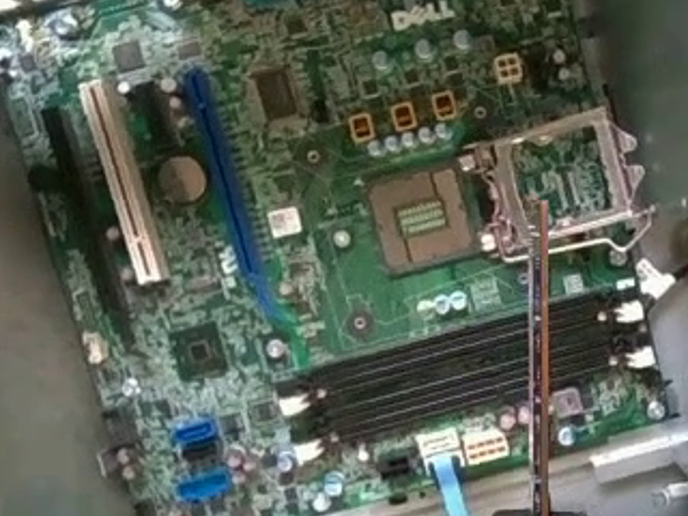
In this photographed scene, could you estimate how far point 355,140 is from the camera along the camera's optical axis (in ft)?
1.220

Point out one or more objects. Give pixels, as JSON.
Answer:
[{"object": "ram", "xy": [538, 370]}]

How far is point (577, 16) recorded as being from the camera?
37.0cm

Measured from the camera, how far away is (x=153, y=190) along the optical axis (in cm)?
38.7

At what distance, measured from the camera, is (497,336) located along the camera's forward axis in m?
0.368

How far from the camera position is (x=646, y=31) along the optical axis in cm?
29.3

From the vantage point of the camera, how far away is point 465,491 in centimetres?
38.8

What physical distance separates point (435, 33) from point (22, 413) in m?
0.225

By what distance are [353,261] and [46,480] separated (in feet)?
0.490

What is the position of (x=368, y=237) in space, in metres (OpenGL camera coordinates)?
(0.012, 0.009, -0.378)

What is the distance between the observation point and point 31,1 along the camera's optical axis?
0.386m

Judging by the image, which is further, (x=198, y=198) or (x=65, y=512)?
(x=198, y=198)

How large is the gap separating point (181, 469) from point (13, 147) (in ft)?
0.518

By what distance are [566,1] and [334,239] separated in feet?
0.474

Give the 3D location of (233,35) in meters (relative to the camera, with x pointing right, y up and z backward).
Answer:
(-0.046, 0.095, -0.381)

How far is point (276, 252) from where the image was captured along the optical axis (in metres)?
0.384
